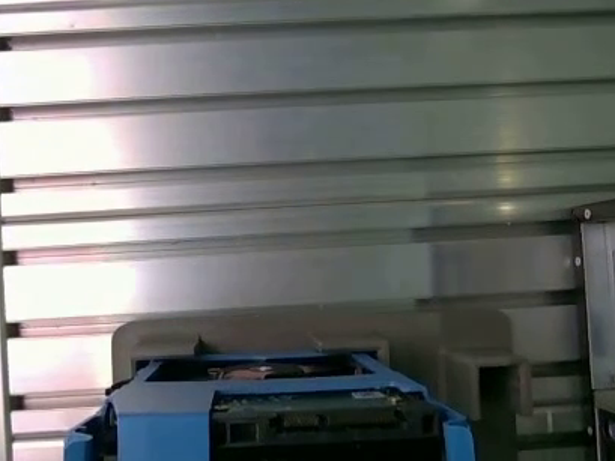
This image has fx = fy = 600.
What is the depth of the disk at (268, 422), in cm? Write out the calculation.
True span ≈ 11.6 cm
Endpoints: (69, 430), (464, 415)
Apparent span = √((464 − 69)² + (430 − 415)²) = 395 px
Distance from the camera = focal length × true span / apparent span = 600 × 11.6 / 395 = 17.6 cm
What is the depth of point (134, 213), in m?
0.33
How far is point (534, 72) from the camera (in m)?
0.34
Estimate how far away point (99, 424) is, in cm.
17.9
